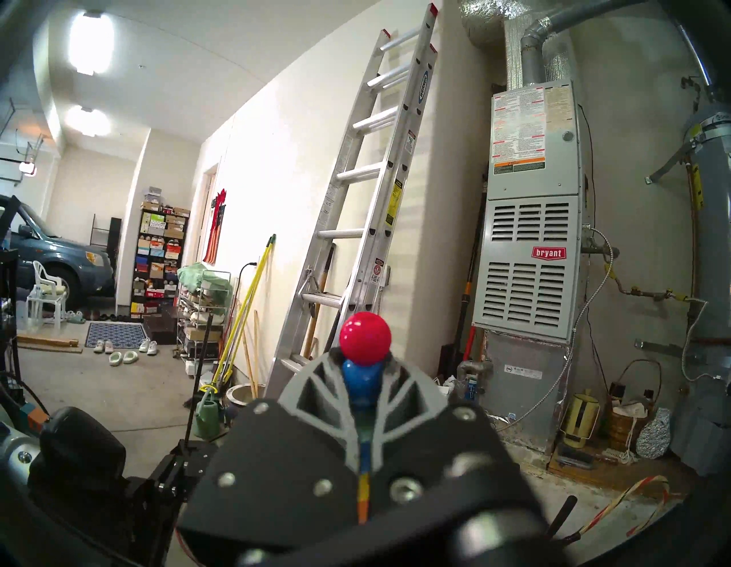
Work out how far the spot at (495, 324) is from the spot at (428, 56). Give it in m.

1.32 metres

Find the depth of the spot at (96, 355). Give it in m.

2.46 metres

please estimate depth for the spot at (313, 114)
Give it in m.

2.05 metres

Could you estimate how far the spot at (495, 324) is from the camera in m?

1.02 metres

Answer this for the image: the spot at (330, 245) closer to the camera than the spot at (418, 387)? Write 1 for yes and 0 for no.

0

